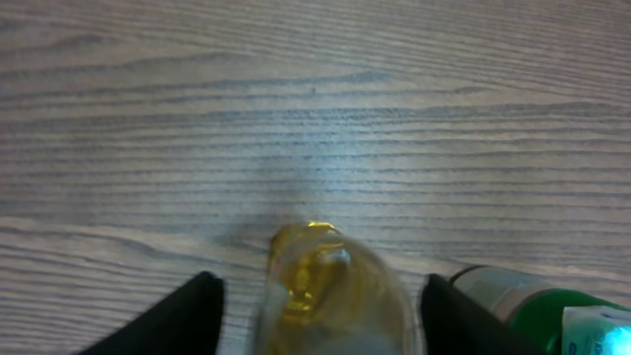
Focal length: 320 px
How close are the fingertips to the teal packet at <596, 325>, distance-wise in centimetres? roughly 10.2 cm
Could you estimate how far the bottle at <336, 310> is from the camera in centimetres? roughly 18.8 cm
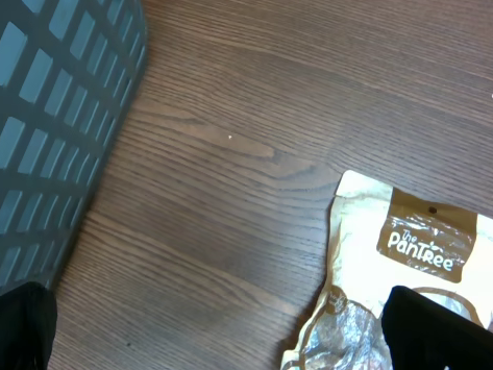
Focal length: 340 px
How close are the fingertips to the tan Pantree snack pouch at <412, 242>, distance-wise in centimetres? roughly 24.4 cm
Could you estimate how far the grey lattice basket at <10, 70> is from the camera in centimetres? roughly 15.2 cm
